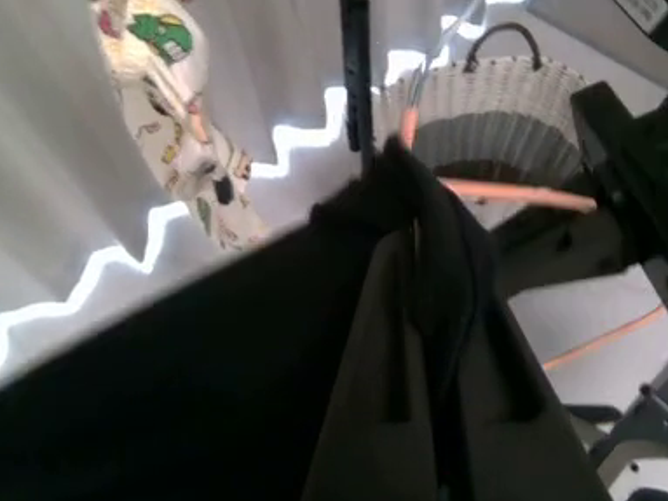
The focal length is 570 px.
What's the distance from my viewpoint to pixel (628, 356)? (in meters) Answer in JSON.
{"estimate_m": 1.223}
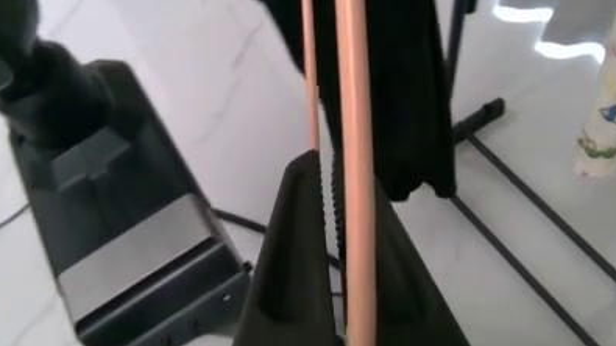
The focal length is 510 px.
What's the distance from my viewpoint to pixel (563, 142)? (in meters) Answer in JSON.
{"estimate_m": 1.250}
